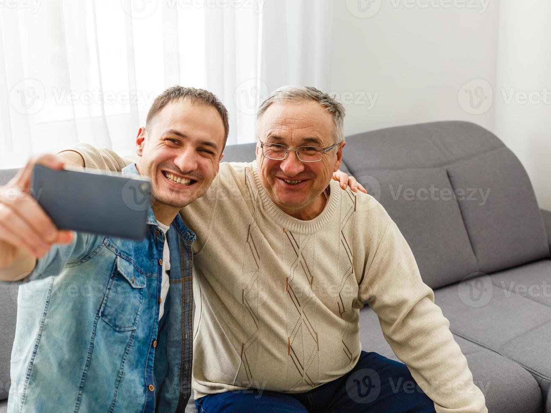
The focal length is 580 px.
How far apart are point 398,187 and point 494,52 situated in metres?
1.34

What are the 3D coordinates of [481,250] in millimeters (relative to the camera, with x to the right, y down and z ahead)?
(872, 189, 2462)

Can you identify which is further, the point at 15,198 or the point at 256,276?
the point at 256,276

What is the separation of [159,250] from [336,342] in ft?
1.86

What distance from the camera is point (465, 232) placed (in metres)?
2.43

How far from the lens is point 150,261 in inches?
50.3

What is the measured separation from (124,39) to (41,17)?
0.28 m

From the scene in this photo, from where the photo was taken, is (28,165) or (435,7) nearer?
(28,165)

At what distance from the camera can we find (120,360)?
1.22m

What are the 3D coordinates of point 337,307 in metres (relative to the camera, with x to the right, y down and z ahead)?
(0.17, 0.27, 1.57)

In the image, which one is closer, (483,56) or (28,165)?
(28,165)

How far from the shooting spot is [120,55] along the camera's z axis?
6.72ft

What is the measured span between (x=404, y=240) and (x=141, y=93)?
110 cm

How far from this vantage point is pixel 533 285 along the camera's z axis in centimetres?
238

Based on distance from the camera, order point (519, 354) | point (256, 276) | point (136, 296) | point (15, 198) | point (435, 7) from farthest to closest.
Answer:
point (435, 7), point (519, 354), point (256, 276), point (136, 296), point (15, 198)

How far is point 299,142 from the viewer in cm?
146

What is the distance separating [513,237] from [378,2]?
1237mm

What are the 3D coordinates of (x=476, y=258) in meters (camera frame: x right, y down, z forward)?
(0.84, 0.22, 2.44)

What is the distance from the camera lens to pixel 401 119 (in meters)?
2.97

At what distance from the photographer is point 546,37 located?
2.85 meters

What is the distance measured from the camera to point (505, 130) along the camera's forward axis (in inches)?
126

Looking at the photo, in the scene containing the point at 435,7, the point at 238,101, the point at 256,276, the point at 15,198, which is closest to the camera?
the point at 15,198

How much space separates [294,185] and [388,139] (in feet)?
3.81
